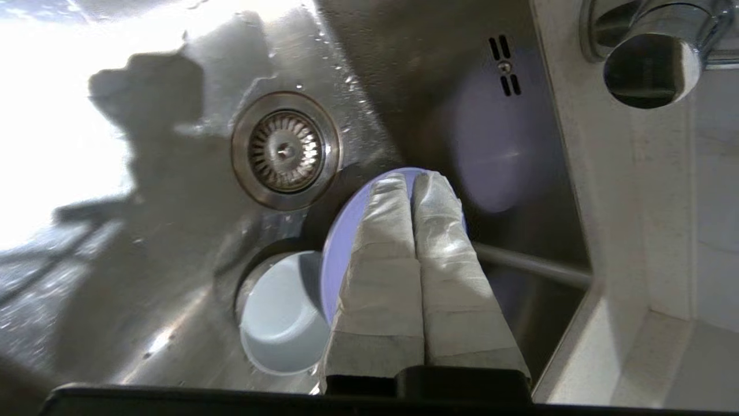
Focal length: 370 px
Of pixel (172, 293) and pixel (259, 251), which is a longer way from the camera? pixel (259, 251)
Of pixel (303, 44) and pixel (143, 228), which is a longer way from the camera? pixel (303, 44)
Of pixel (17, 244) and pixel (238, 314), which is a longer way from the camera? pixel (238, 314)
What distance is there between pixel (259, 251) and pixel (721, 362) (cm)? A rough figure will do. 50
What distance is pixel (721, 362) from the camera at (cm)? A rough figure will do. 39
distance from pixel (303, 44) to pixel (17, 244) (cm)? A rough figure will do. 29
